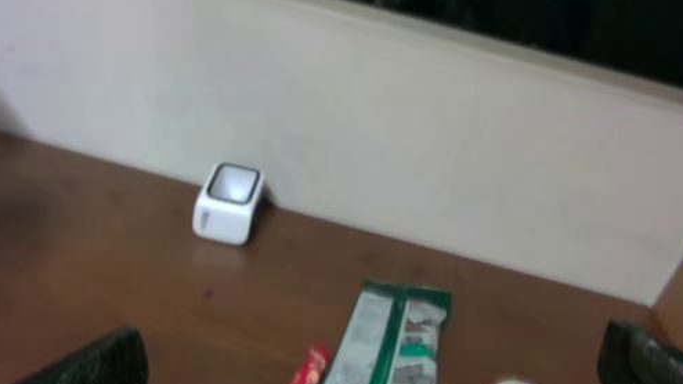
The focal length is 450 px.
From the camera, how far is pixel <365, 352> in centimetres?
Answer: The camera is 55.9 centimetres from pixel <365, 352>.
Of pixel <13, 380> and pixel <79, 281>, which lies nearer to the camera?
Answer: Pretty sure it's pixel <13, 380>.
how far away is pixel <299, 319> from the camera in this shot
(Unit: centimetres)
Answer: The depth is 61.7 centimetres.
What's the z-distance of pixel <303, 169> from the camera in centimetres?
Answer: It's about 82.4 centimetres away.
So how far away from us is pixel <578, 271> in this picture in centimetres?
Answer: Approximately 82.0 centimetres.
